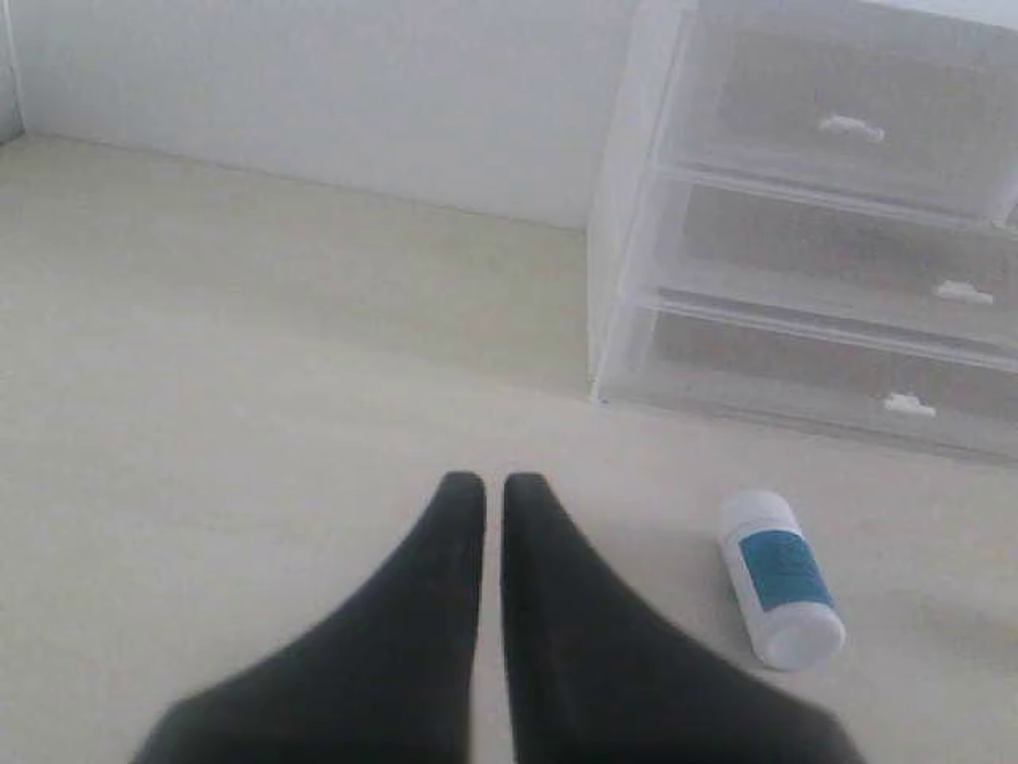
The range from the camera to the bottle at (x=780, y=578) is 33 centimeters.
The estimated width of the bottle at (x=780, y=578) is 4 centimeters.
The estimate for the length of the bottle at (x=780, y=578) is 8 centimeters.
